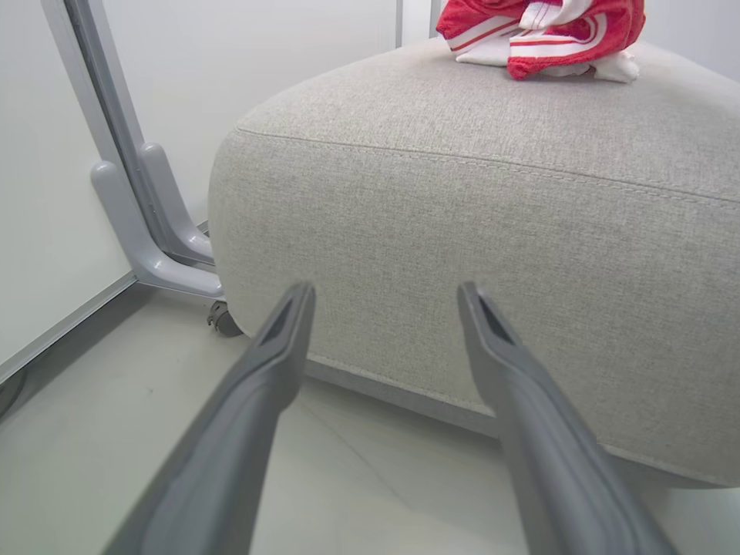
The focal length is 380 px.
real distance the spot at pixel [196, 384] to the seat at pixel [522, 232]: 471 millimetres
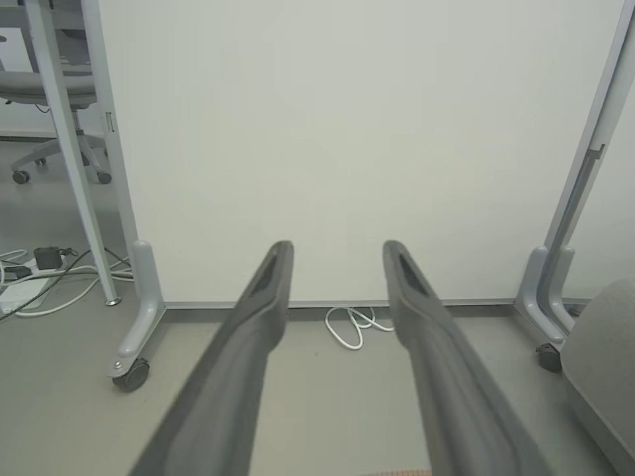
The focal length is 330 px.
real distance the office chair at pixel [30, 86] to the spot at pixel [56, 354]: 1545 millimetres
